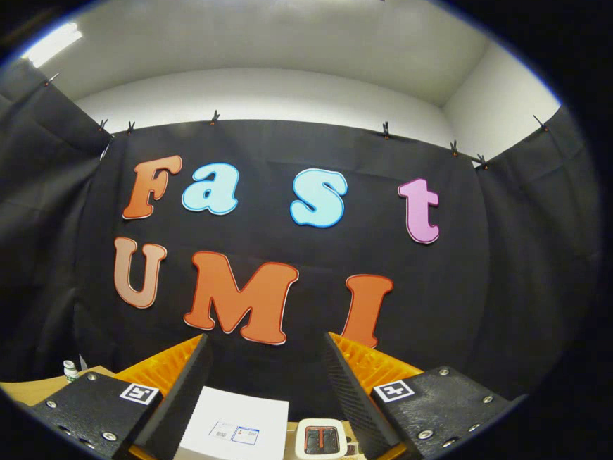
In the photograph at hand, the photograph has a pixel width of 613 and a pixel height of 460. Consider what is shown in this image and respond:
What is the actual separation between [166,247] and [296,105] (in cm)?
112.3

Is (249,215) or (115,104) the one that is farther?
(115,104)

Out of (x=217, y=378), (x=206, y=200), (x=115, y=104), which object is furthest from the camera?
(x=115, y=104)

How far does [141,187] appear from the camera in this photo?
781mm

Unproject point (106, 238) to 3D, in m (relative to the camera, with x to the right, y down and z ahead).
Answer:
(-0.852, 0.029, 0.720)

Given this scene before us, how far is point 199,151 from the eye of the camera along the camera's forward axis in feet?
2.732

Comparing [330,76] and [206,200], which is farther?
[330,76]

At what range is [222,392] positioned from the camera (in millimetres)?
420

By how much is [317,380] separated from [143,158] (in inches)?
49.29

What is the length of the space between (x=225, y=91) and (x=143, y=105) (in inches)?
23.81

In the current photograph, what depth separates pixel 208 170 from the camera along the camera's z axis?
2.605 feet

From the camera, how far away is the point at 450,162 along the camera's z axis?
835 mm

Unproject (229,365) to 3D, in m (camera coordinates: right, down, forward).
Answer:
(-0.223, 0.489, 0.578)

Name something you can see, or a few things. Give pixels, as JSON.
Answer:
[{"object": "small white toaster", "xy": [317, 444]}, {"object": "green cap", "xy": [71, 370]}, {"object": "white microwave", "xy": [234, 433]}, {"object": "wooden table", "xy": [27, 389]}]

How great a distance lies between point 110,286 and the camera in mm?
668

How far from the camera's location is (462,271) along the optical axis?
0.675 m

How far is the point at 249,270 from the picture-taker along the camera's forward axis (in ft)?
2.187

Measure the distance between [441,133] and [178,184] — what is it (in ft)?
5.255
